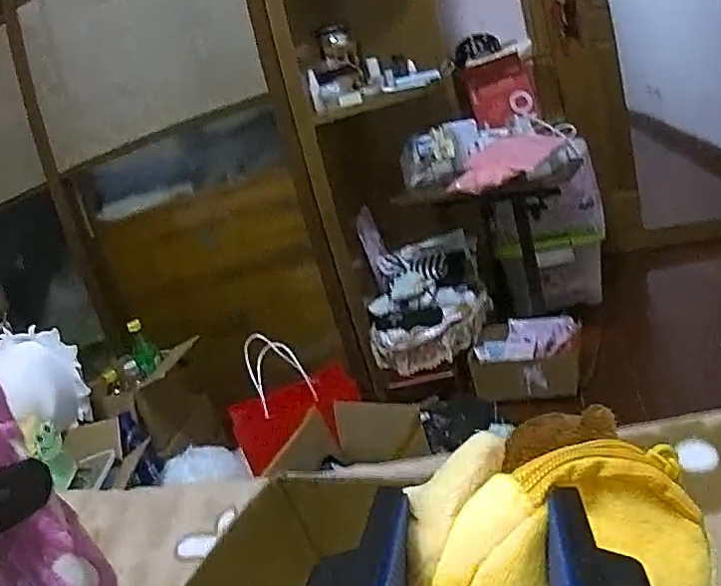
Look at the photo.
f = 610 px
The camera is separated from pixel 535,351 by 127 centimetres.
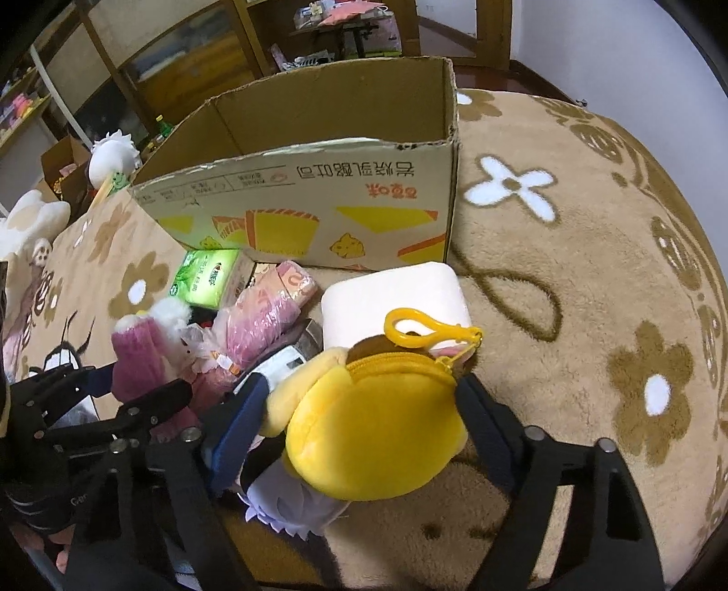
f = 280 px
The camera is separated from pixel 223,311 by 19 centimetres.
